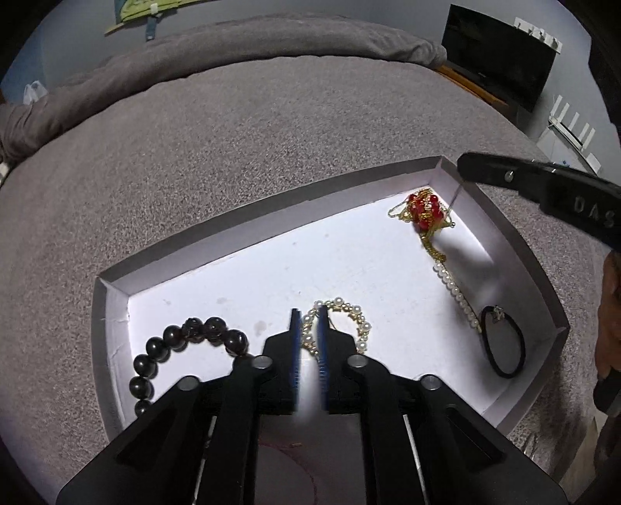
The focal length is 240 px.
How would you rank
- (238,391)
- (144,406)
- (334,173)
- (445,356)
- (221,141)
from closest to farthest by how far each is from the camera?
(238,391), (144,406), (445,356), (334,173), (221,141)

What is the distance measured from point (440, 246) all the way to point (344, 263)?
0.266 feet

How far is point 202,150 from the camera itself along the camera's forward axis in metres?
0.221

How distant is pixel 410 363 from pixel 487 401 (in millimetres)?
70

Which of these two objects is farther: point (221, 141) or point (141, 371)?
point (221, 141)

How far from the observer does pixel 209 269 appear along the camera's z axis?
0.150 metres

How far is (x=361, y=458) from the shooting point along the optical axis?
9.3 cm

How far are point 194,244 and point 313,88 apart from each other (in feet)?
1.104

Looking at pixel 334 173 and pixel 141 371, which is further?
pixel 334 173

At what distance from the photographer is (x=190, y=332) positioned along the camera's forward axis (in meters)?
0.118

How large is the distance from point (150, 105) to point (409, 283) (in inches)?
19.78

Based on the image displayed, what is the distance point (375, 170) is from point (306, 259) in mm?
80

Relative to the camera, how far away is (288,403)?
0.217 ft

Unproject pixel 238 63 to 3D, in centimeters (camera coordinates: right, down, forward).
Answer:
(-17.4, -46.4, 41.3)

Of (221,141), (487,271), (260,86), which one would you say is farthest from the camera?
(260,86)

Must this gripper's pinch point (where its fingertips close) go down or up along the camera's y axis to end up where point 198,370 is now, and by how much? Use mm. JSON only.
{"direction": "down", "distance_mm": 30}

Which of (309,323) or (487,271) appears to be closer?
(309,323)

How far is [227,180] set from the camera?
196 mm

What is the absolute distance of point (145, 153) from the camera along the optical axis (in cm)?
22.3

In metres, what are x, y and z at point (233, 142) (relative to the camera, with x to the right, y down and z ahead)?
(-0.083, -0.123, 0.228)

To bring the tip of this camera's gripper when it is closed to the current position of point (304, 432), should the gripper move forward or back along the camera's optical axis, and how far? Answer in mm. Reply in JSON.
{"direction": "back", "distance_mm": 29}

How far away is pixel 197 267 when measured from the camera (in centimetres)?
14.9

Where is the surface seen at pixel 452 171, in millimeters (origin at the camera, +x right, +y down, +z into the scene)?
(123, -75, 172)

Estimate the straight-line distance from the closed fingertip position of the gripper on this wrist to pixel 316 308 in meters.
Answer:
0.010

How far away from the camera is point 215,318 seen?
0.406 feet

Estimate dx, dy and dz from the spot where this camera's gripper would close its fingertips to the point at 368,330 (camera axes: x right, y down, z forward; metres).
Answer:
(0.034, 0.008, 0.003)

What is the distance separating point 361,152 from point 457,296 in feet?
0.548
